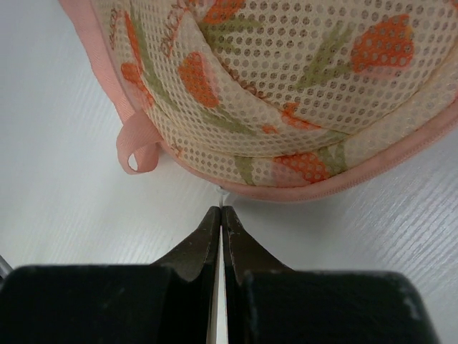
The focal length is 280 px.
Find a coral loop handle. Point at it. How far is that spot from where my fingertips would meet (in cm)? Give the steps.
Where the fingertips would meet: pixel (221, 212), depth ~ 14.9 cm
Coral loop handle: pixel (136, 149), depth ~ 14.3 cm
Forward = object depth - fingertip depth = 14.3 - 14.9 = -0.6 cm
Right of the fingertips ~ -4.4 cm
Down from the fingertips ~ -3.3 cm
Distance = sqrt(forward**2 + right**2 + down**2) = sqrt((-0.6)**2 + (-4.4)**2 + (-3.3)**2) = 5.5 cm
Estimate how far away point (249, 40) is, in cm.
9.5
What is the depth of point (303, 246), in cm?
14.2
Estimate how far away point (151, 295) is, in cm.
3.2
